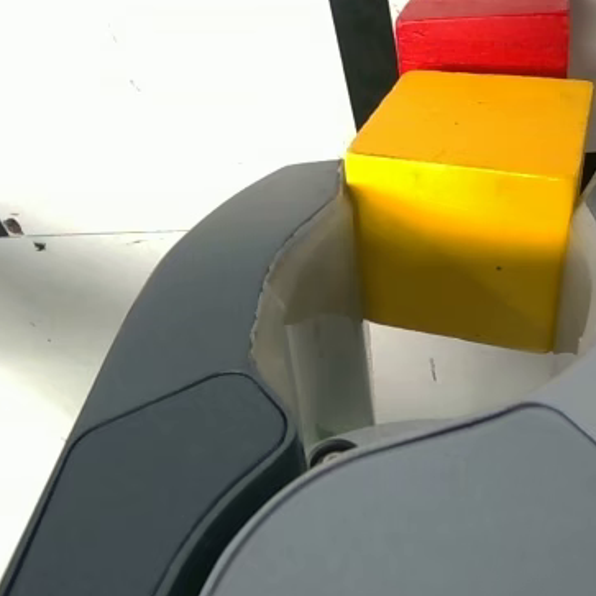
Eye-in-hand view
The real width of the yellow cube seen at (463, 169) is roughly 3.8 cm.
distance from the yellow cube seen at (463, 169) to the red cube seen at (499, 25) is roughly 5.9 cm
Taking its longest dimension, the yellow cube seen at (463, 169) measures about 5.5 cm.
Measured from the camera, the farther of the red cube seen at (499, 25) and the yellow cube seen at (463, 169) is the red cube.
